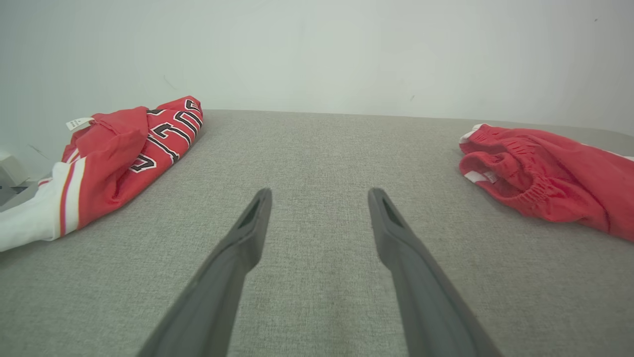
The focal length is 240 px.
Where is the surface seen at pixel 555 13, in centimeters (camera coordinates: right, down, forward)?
(52.0, -38.7, 47.7)

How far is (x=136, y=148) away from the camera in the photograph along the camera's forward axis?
253mm

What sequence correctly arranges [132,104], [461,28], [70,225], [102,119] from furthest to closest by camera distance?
1. [132,104]
2. [461,28]
3. [102,119]
4. [70,225]

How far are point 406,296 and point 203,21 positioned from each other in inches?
25.08

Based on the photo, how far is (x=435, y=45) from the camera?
52.0 centimetres

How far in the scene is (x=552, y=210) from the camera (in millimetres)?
214

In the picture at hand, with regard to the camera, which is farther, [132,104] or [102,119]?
[132,104]

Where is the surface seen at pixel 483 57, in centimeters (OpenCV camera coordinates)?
(38.2, -30.7, 53.1)

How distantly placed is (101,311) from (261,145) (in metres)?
0.234

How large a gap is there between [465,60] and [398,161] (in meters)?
0.430

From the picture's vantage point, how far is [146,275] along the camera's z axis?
0.597 ft

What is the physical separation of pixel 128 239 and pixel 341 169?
22.0cm

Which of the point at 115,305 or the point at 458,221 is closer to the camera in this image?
the point at 115,305

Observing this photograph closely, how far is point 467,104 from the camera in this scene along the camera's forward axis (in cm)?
59.1

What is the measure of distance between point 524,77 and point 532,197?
0.527 m

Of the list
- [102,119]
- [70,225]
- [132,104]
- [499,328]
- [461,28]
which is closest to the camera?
[499,328]

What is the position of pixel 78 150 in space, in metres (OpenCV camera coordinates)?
(-0.276, -0.046, 0.260)

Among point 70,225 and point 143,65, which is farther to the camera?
point 143,65

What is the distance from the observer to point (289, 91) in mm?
572

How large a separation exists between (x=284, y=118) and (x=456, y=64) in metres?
0.436

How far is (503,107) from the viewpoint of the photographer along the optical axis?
0.593 metres

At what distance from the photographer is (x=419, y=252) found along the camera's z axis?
73 mm

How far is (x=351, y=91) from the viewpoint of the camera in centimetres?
57.4
